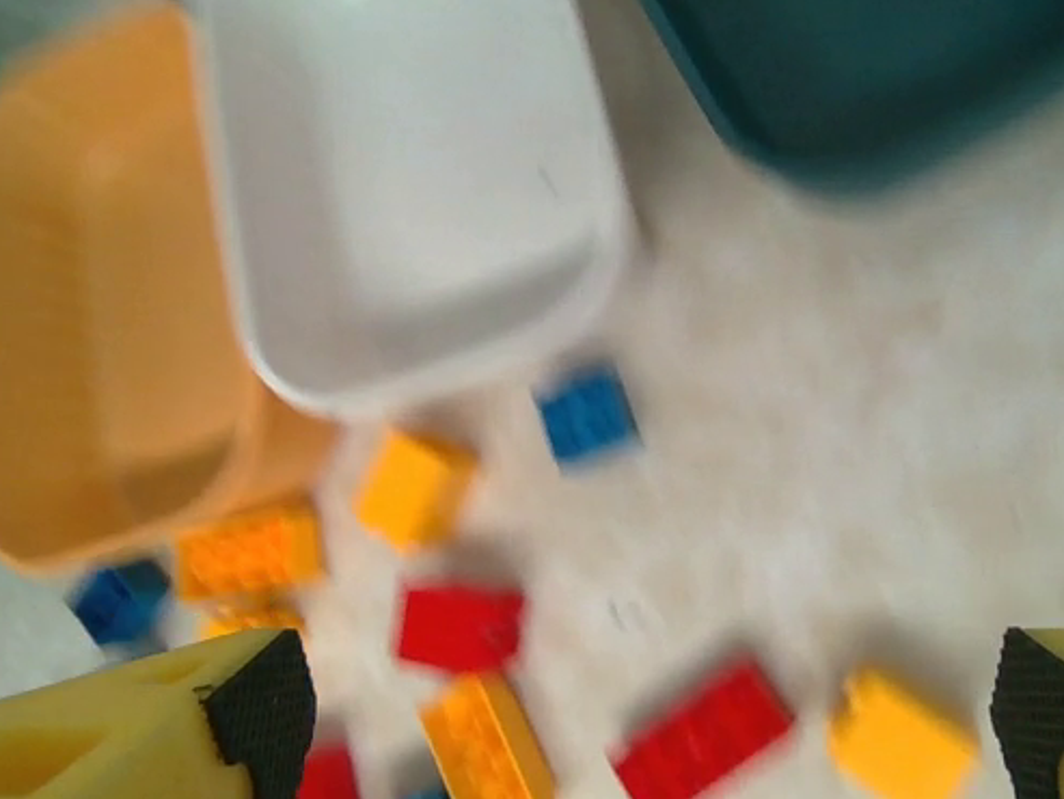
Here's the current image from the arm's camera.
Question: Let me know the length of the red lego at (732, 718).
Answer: Around 0.065 m long.

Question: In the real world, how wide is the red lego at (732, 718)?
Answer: Looks like 0.027 m.

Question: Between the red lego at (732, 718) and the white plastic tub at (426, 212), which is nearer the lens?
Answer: The red lego is in front.

